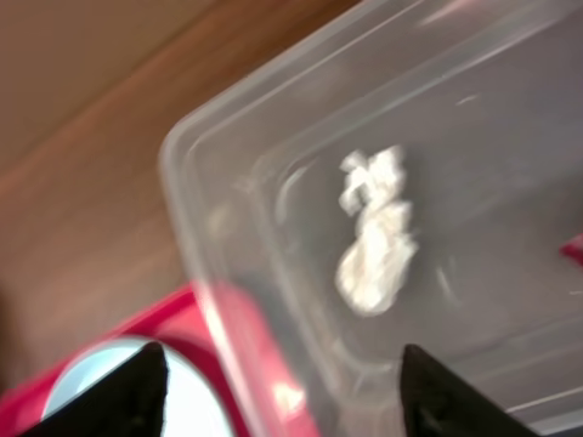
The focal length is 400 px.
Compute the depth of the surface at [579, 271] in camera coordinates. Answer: 222 mm
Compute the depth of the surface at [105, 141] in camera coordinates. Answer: 357 mm
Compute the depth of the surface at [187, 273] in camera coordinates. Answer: 311 mm
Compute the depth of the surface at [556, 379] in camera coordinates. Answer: 220 mm
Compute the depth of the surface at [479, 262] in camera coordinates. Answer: 240 mm
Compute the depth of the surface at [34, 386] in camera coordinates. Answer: 342 mm
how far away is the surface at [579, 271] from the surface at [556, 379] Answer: 61 mm
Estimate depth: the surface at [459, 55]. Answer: 251 mm
